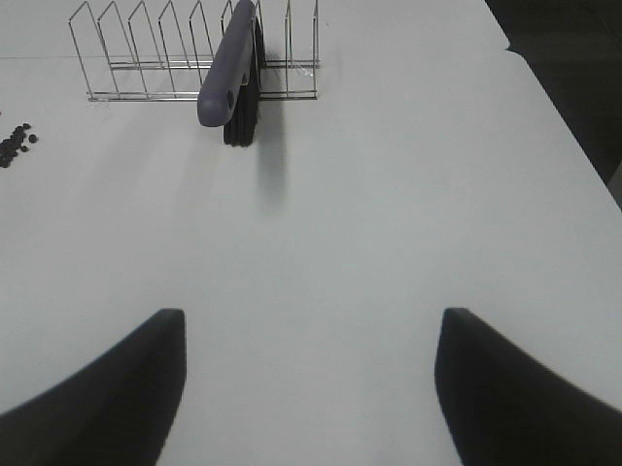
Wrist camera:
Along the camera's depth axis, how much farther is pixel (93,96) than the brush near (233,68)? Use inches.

7.8 inches.

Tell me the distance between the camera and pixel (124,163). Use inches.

21.8 inches.

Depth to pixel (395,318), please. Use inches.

16.1 inches.

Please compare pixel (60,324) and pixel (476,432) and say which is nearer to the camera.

Pixel (476,432).

